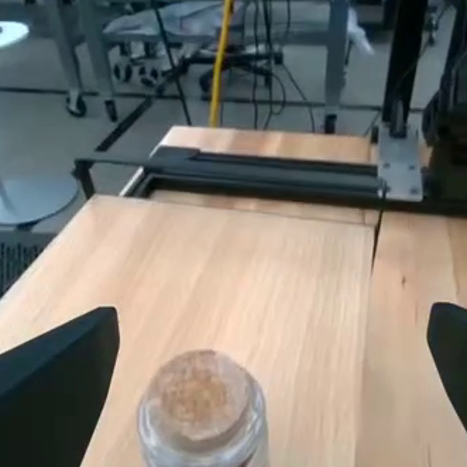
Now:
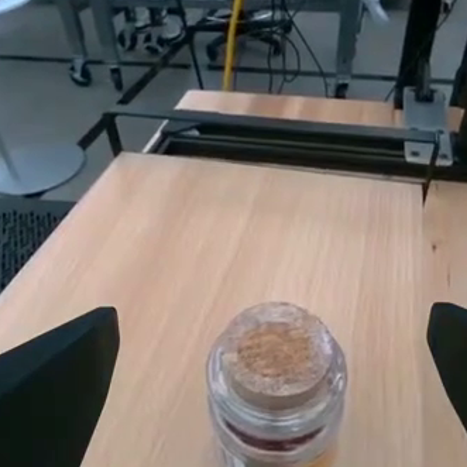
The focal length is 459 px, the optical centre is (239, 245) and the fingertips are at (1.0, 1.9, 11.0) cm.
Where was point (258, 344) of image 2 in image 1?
[182, 390]
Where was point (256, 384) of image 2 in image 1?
[176, 428]
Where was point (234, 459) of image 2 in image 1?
out of view
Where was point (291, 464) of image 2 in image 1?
out of view
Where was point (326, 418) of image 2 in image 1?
[243, 459]
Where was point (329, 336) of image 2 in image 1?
[250, 381]
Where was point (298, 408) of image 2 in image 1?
[215, 450]
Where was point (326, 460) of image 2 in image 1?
out of view
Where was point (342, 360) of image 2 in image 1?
[260, 403]
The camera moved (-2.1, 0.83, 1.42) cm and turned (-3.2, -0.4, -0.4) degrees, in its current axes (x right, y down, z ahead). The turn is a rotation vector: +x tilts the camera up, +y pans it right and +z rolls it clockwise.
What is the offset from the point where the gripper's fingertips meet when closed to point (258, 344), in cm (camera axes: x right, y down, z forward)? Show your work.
Match in image 1: (182, 390)
Lens distortion: small
Corrected for the turn = (182, 390) rotated by (3.2, 0.4, 0.4) degrees = (185, 362)
Shift in x = 185 - 258 = -73 px
Pixels from centre = 185 - 239 = -54 px
Depth = (focal length · move right - pixels from centre · move ahead) / shift = (459 · (-2.1) - (-54) · 1.42) / (-73) = (-963.9 - (-76.68)) / (-73) = -887.22 / (-73) = 12.2 cm
Right of the camera = (x - centre x) · depth / focal length = (258 - 239) · 12.2 / 459 = 0.5 cm
Down from the camera = (y - centre y) · depth / focal length = (344 - 245) · 12.2 / 459 = 2.6 cm
Offset = (right, down, depth) - fingertips = (0.5, 2.6, 12.2) - (1.0, 1.9, 11.0) = (-0.5, 0.7, 1.2) cm
Would the fingertips close on that exact spot? maybe
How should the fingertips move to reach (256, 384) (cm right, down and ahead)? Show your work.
Match in image 1: (176, 428)
Lens distortion: small
Corrected for the turn = (176, 428) rotated by (3.2, 0.4, 0.4) degrees = (179, 398)
Shift in x = 179 - 256 = -77 px
Pixels from centre = 179 - 239 = -60 px
Depth = (focal length · move right - pixels from centre · move ahead) / shift = (459 · (-2.1) - (-60) · 1.42) / (-77) = (-963.9 - (-85.2)) / (-77) = -878.7 / (-77) = 11.4 cm
Right of the camera = (x - centre x) · depth / focal length = (256 - 239) · 11.4 / 459 = 0.4 cm
Down from the camera = (y - centre y) · depth / focal length = (384 - 245) · 11.4 / 459 = 3.5 cm
Offset = (right, down, depth) - fingertips = (0.4, 3.5, 11.4) - (1.0, 1.9, 11.0) = (-0.6, 1.6, 0.4) cm
Would the fingertips close on that exact spot? maybe
